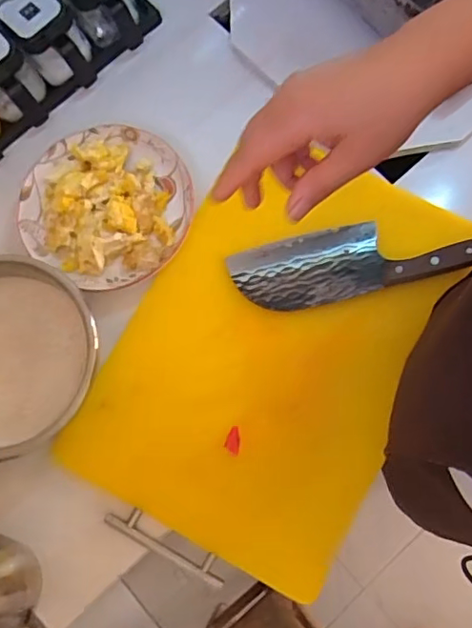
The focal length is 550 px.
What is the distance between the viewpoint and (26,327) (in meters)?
0.635

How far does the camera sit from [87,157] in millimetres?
690

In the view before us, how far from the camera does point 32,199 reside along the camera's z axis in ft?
2.295

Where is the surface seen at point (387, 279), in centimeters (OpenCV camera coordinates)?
(17.7, -3.9, 62.2)

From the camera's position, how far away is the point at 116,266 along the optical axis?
677 millimetres

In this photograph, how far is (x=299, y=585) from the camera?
1.844ft

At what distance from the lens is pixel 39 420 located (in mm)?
613

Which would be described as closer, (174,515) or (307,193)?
(307,193)

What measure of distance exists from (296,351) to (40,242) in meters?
0.335

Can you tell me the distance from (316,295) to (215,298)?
0.390 feet

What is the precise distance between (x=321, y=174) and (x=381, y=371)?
342 millimetres

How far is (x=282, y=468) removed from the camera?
593mm

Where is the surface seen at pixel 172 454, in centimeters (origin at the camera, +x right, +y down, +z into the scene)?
(-6.8, 15.5, 61.6)

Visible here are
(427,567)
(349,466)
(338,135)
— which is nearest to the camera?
(338,135)

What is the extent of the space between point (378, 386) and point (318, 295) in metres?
0.125

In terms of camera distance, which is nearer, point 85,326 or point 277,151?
point 277,151

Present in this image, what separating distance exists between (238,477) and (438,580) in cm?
96.9

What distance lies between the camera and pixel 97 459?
0.622m

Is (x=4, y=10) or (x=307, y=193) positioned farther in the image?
(x=4, y=10)

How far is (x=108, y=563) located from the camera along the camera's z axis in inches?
24.12

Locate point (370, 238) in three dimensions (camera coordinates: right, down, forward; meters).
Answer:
(0.162, -0.089, 0.644)

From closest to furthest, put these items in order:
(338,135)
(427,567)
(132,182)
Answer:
(338,135) → (132,182) → (427,567)

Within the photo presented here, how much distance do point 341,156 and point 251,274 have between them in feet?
1.134
